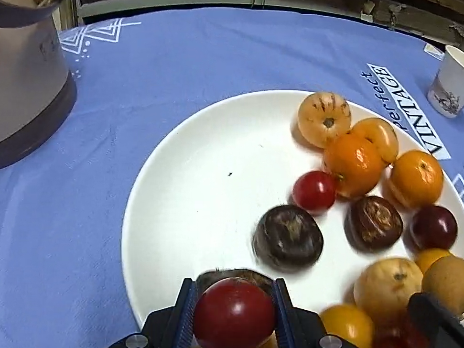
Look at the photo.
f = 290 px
If this photo were flipped top to bottom, would the red tomato seen at (234, 315) appear to the left or right of the cup?
Answer:
left
Which way should the cup slide to get closer to the centre of the photo, right or left?
Answer:
left
Under the convention that brightness falls off with distance from the lens in a depth image, which object shows up more brightly, the red tomato seen at (234, 315) or the cup?
Answer:
the red tomato
If they were matching objects, which would take up fewer pixels in this wrist-camera shot, the dark fruit seen at (287, 235) or the cup?
Answer:
the cup
